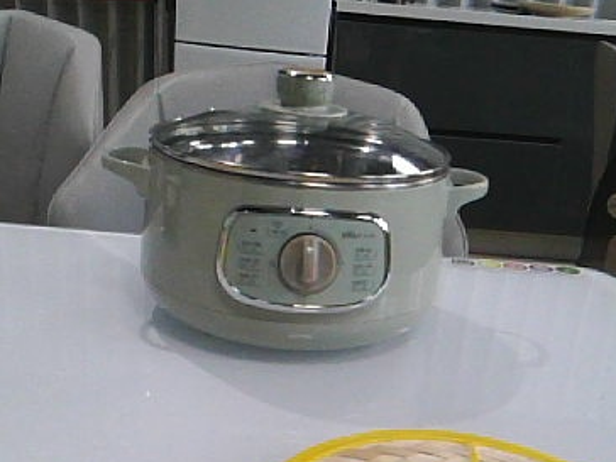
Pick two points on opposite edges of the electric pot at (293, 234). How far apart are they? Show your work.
Real size ≈ 18.2 cm
Opposite edges: (293, 113), (300, 348)
Size in the image = √((300 - 293)² + (348 - 113)²) = 235 px
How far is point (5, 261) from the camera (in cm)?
77.1
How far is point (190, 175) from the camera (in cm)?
58.2
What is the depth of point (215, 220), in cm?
57.7
